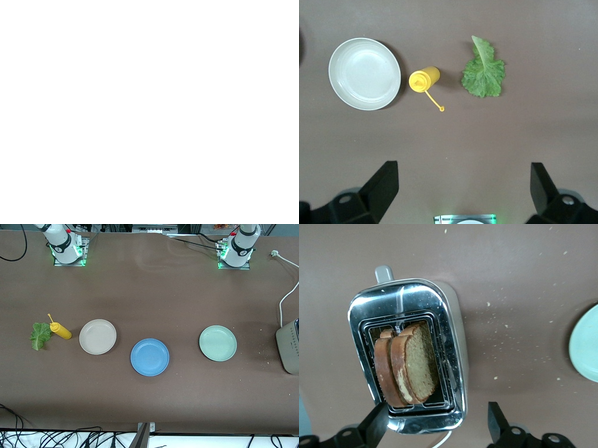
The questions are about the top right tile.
Is the green lettuce leaf seen at (x=483, y=69) on the left or right of the gripper as seen in the photo? right
What move in the gripper's own frame would carry the fingertips to the yellow squeeze bottle seen at (x=422, y=80)? Roughly is fine. left by 4 in / up by 1 in / forward by 13 in
how far in front of the tool tip is the green lettuce leaf seen at (x=483, y=69), along the approach
Roughly is fine. 18 in
